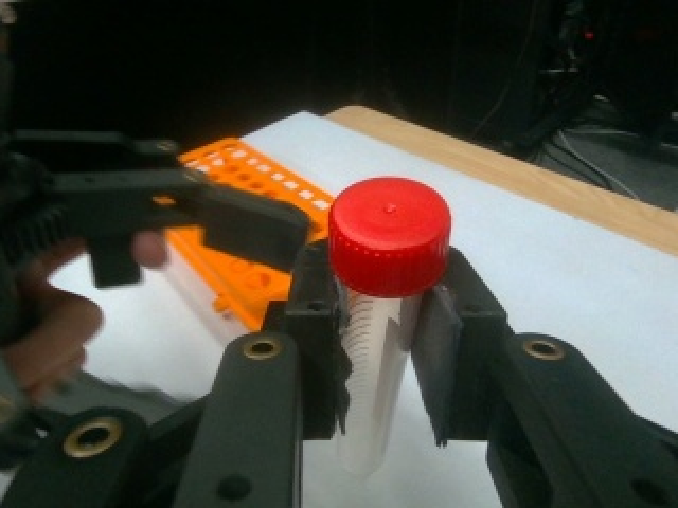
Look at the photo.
[request] Measured from the camera, is the spot at pixel (433, 77) farther than the spot at pixel (263, 77)? Format: JSON
[reply] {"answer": true}
[request] Is it more than 0.2 meters from the camera to the spot at pixel (628, 265)? Format: JSON
[reply] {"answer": true}
[request] What is the direct line distance between the spot at pixel (628, 265) and the spot at pixel (384, 231) in m? Format: JSON
[reply] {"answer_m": 0.385}
[request] does the spot at pixel (9, 394) sit closer to the lens than the spot at pixel (170, 155) does
Format: JSON
[reply] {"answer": true}
